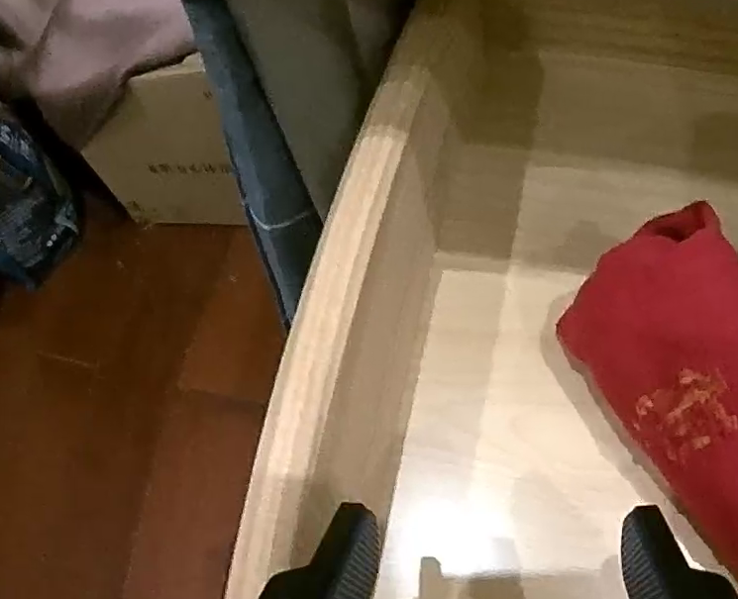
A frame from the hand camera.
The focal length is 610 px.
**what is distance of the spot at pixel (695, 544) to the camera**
I'd estimate 16.2 cm.

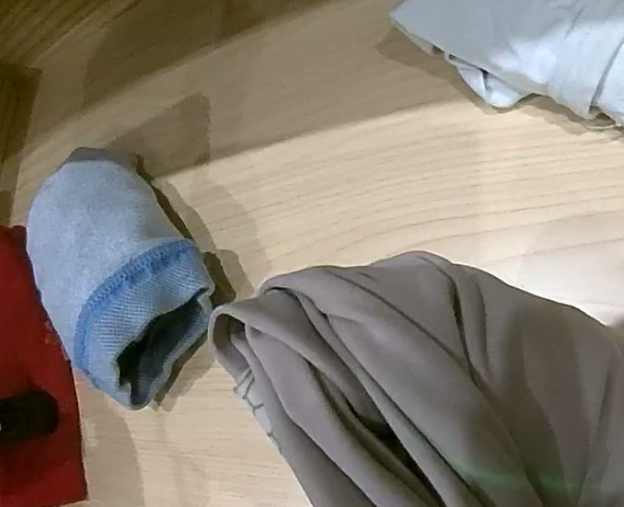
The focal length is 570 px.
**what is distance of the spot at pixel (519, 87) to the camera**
I'd estimate 13.5 cm.

